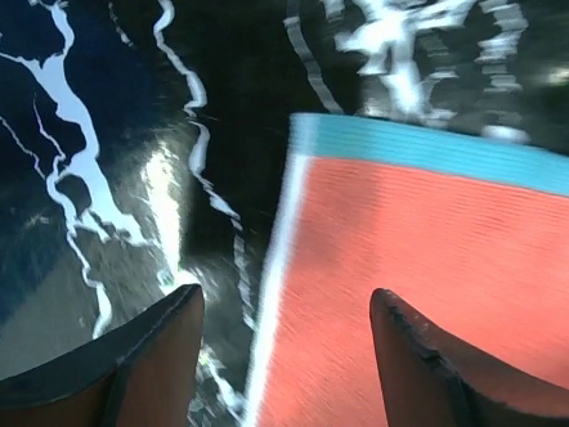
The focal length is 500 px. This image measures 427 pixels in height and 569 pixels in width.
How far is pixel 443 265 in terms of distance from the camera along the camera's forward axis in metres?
0.172

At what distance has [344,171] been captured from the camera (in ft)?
0.530

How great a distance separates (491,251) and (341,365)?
0.222ft

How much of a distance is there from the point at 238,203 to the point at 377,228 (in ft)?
0.154

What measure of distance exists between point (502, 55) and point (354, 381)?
12.3 cm

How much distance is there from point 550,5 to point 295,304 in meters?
0.122

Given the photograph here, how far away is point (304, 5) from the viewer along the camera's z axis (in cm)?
14.6

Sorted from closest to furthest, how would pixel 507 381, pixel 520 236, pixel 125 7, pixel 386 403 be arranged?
pixel 507 381 → pixel 386 403 → pixel 125 7 → pixel 520 236

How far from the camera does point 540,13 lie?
14.7cm

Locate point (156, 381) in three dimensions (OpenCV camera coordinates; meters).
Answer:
(-0.026, 0.034, 0.100)

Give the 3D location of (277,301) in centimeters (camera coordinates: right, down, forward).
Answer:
(-0.2, 3.1, 17.6)

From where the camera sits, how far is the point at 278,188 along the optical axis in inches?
6.42

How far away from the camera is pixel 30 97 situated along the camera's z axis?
0.501 ft

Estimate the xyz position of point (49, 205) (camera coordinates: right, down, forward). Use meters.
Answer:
(-0.076, -0.003, 0.164)

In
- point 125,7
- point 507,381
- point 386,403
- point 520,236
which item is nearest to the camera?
point 507,381

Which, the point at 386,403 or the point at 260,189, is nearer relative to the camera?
the point at 386,403

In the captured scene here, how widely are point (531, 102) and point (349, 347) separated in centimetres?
10.3

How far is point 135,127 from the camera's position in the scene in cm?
15.6

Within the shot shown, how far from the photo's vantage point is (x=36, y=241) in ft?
0.549

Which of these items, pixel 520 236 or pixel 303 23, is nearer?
pixel 303 23

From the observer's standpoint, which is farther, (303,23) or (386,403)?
(303,23)

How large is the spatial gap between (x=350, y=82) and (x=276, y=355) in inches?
3.90

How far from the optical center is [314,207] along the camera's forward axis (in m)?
0.165
